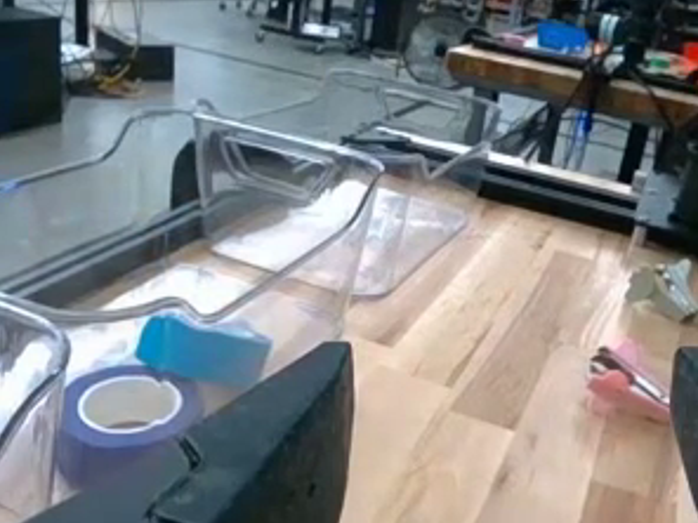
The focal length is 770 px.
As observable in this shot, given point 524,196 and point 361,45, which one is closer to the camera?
point 524,196

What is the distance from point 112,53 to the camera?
469.6 cm

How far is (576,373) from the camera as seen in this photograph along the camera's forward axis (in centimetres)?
47.2

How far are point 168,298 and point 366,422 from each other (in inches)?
6.65

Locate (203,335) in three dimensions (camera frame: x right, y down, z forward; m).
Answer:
(-0.068, 0.036, 0.379)

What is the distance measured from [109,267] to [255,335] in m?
0.160

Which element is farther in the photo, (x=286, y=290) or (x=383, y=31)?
(x=383, y=31)

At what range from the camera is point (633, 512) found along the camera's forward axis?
1.158ft

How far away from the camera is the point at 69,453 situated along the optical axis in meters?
0.336

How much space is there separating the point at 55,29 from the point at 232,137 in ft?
11.482

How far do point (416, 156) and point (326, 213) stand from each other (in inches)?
7.65

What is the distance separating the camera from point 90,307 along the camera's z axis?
0.479m

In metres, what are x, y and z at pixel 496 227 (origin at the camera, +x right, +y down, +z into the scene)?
(0.139, -0.032, 0.702)

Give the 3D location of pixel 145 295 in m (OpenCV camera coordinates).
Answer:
(-0.126, 0.022, 0.502)

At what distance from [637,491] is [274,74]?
4718mm

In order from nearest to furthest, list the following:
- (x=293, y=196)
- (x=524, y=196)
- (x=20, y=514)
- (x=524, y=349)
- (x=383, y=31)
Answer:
1. (x=20, y=514)
2. (x=524, y=349)
3. (x=293, y=196)
4. (x=524, y=196)
5. (x=383, y=31)

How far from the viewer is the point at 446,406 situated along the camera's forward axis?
42.5 cm

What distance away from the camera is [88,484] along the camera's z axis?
13.12 inches

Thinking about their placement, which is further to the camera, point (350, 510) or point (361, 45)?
point (361, 45)

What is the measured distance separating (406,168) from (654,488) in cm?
46.4

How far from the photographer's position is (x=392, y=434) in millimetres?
395

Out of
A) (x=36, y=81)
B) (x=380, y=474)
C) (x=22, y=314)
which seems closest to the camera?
(x=22, y=314)

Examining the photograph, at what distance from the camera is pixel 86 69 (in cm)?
429.6
